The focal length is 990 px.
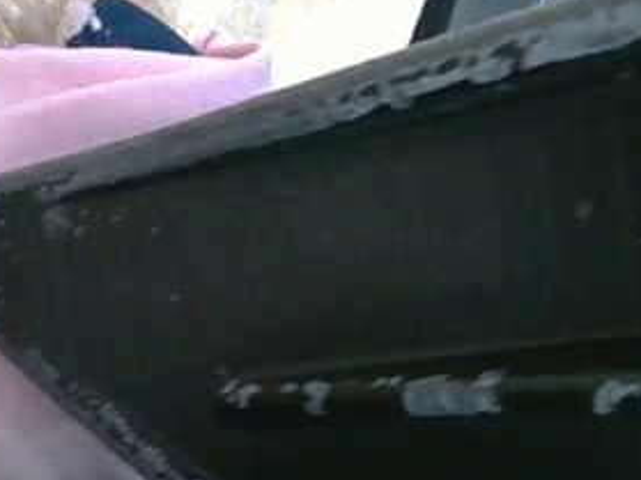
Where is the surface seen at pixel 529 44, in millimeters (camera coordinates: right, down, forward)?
(13, -13, 70)

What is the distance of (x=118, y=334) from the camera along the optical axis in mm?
86

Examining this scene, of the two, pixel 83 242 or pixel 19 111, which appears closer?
pixel 83 242

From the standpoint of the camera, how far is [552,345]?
7.6 cm

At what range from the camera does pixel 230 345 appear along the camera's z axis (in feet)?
0.274

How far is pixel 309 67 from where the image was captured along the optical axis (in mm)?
202

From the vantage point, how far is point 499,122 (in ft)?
0.242

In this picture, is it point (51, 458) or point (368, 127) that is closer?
point (368, 127)

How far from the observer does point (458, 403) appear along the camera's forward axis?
3.01 inches

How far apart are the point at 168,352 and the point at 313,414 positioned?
14 millimetres

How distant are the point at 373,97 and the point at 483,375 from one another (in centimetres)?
2.2

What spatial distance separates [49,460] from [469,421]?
0.049 m

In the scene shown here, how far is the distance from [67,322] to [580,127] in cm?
4.5

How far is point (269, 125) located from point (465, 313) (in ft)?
0.067

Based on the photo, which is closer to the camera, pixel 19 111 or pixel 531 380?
pixel 531 380

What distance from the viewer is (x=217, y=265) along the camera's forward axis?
83 millimetres

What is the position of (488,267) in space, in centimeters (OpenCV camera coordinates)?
(1.2, 0.2, 7.6)

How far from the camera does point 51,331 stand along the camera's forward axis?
8.9 centimetres

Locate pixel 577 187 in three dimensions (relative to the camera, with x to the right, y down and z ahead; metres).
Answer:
(0.017, -0.003, 0.073)

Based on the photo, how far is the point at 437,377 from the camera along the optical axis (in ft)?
0.254
